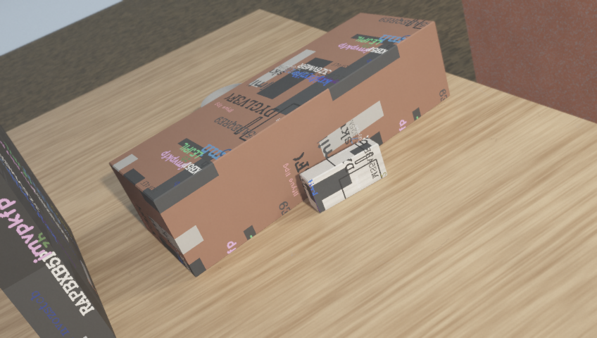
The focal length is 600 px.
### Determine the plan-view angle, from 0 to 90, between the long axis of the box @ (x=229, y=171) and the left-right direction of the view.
About 36°.

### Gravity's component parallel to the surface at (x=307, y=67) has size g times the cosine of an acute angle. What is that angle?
About 90°.

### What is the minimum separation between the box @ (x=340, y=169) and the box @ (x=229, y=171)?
About 9 mm.

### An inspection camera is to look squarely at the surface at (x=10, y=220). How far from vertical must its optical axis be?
About 90°.

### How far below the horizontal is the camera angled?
About 31°.

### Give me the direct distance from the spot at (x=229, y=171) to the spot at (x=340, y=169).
About 74 mm.

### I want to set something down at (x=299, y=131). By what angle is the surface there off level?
About 90°.

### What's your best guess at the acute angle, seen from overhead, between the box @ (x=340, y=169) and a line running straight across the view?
About 25°.

